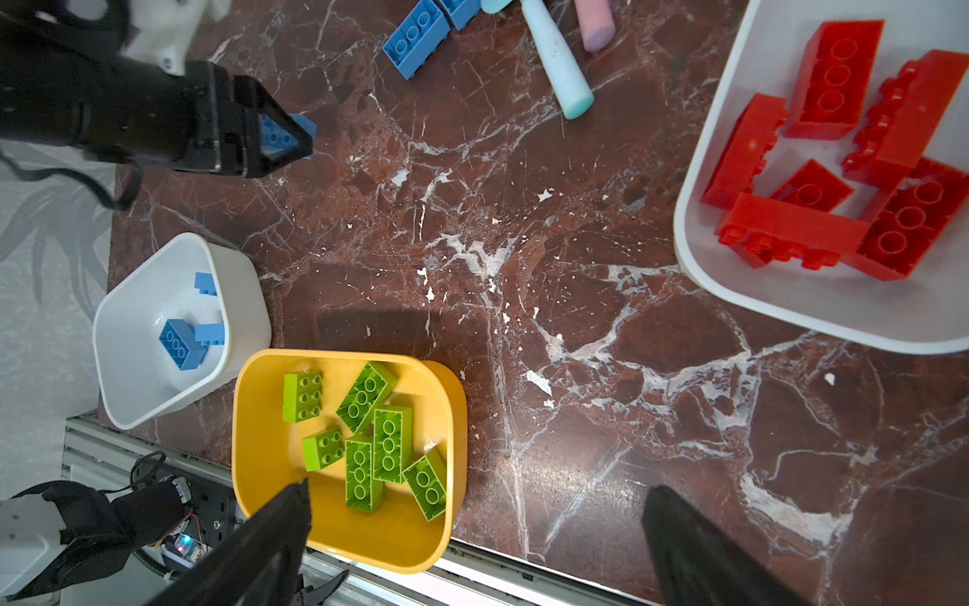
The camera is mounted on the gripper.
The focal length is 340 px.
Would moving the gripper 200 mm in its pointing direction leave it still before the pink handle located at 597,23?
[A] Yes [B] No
[A]
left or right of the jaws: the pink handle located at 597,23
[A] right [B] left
[A]
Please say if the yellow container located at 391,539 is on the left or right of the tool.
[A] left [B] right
[A]
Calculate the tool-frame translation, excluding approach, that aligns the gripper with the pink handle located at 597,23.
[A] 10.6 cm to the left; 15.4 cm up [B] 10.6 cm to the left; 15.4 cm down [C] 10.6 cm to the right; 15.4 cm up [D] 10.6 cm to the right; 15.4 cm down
[C]
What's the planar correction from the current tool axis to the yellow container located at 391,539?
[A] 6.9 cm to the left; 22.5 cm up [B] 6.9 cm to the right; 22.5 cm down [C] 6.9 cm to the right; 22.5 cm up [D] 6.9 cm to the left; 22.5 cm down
[D]
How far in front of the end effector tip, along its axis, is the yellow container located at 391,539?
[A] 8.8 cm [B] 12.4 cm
[B]
